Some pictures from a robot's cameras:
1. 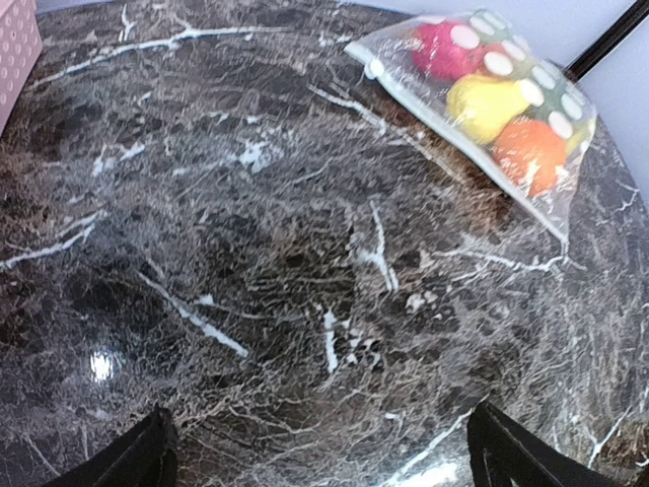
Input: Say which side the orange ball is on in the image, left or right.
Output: Right
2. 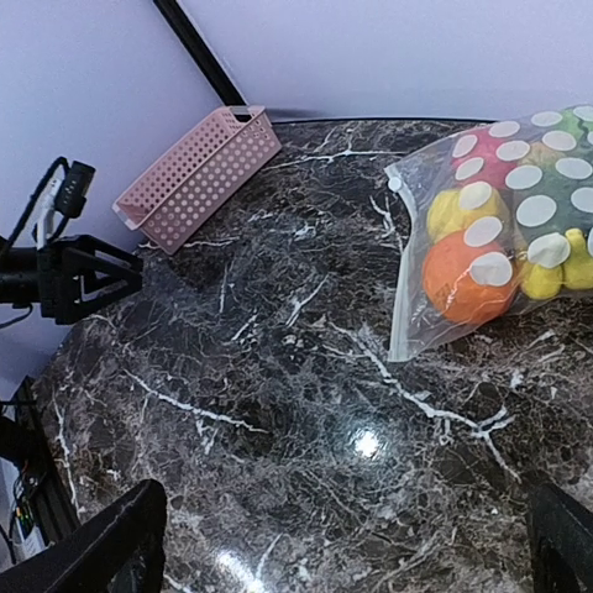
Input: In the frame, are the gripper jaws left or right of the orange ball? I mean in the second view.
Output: Left
